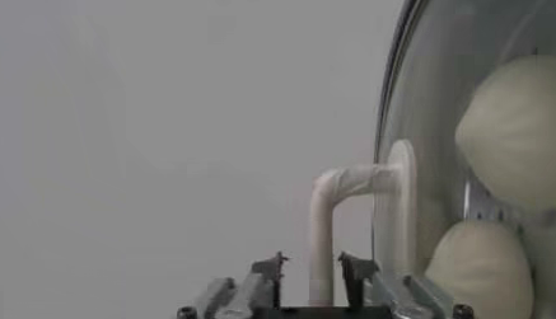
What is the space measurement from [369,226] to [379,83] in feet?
0.618

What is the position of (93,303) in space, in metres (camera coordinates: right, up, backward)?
(-0.222, -0.173, -0.505)

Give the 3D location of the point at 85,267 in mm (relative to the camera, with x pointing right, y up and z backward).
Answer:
(-231, -130, -507)

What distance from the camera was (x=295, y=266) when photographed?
1.727 ft

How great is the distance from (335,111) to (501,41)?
0.310 meters

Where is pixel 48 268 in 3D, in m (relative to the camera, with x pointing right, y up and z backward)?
(-0.274, -0.131, -0.503)

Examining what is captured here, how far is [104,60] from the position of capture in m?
0.527

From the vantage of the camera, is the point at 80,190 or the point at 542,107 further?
the point at 80,190

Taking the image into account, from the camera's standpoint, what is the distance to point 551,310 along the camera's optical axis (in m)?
0.217

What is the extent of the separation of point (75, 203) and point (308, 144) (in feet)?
0.967

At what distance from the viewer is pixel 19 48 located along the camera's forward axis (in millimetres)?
521

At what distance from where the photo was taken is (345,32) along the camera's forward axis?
0.552 metres

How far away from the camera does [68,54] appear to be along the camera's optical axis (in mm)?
524

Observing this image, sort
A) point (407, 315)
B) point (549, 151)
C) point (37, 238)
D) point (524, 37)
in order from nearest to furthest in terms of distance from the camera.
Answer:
point (407, 315)
point (549, 151)
point (524, 37)
point (37, 238)

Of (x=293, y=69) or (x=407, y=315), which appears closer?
(x=407, y=315)

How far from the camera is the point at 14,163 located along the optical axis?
50.9 centimetres

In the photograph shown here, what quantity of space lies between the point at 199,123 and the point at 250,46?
119mm

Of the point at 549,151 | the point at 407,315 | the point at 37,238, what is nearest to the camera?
the point at 407,315

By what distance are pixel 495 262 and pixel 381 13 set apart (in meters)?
0.406

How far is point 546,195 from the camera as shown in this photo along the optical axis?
0.195 meters

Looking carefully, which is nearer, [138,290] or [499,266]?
[499,266]

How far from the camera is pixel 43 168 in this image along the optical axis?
512mm

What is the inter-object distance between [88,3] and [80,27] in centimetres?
3.2
